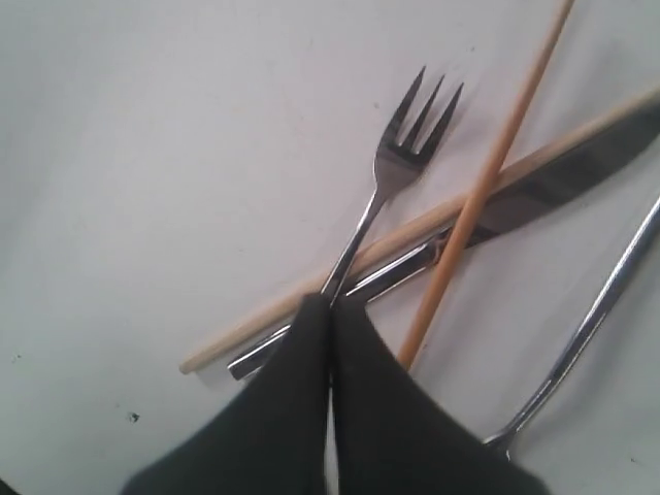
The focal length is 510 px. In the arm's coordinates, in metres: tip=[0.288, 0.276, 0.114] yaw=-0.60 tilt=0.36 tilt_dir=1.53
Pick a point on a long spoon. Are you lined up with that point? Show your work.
Long spoon: pixel (598, 309)
Going straight down, the gripper lands at: (371, 292)
Error right in the image ≈ 0.097 m
Error up in the image ≈ -0.003 m
Image right, in the arm's axes = (cos(yaw), sin(yaw)) = (cos(-0.60), sin(-0.60)) = (0.825, -0.565)
Image up, in the arm's axes = (-sin(yaw), cos(yaw)) = (0.565, 0.825)
Move = error right × image right + error up × image up = 0.097 × (0.825, -0.565) + (-0.003) × (0.565, 0.825) = (0.078, -0.057) m
Goal = tip + move = (0.288, 0.276) + (0.078, -0.057) = (0.366, 0.219) m
Length of the move = √(0.078² + (-0.057)²) = 0.097 m
Lined up (within 0.02 m)? 0.097 ≥ 0.02, so no
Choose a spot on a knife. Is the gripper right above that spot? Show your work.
Knife: pixel (557, 174)
Going straight down, the gripper lands at: (371, 292)
Error right in the image ≈ 0.078 m
Error up in the image ≈ 0.053 m
Image right, in the arm's axes = (cos(yaw), sin(yaw)) = (cos(-0.60), sin(-0.60)) = (0.825, -0.565)
Image up, in the arm's axes = (-sin(yaw), cos(yaw)) = (0.565, 0.825)
Move = error right × image right + error up × image up = 0.078 × (0.825, -0.565) + 0.053 × (0.565, 0.825) = (0.094, 0.000) m
Goal = tip + move = (0.288, 0.276) + (0.094, 0.000) = (0.382, 0.276) m
Length of the move = √(0.094² + 0.000²) = 0.094 m
Lined up (within 0.02 m)? 0.094 ≥ 0.02, so no
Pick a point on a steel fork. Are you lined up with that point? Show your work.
Steel fork: pixel (398, 164)
Going straight down, the gripper lands at: (371, 292)
Error right in the image ≈ 0.011 m
Error up in the image ≈ 0.057 m
Image right, in the arm's axes = (cos(yaw), sin(yaw)) = (cos(-0.60), sin(-0.60)) = (0.825, -0.565)
Image up, in the arm's axes = (-sin(yaw), cos(yaw)) = (0.565, 0.825)
Move = error right × image right + error up × image up = 0.011 × (0.825, -0.565) + 0.057 × (0.565, 0.825) = (0.041, 0.041) m
Goal = tip + move = (0.288, 0.276) + (0.041, 0.041) = (0.329, 0.317) m
Length of the move = √(0.041² + 0.041²) = 0.058 m
Lined up (within 0.02 m)? 0.058 ≥ 0.02, so no
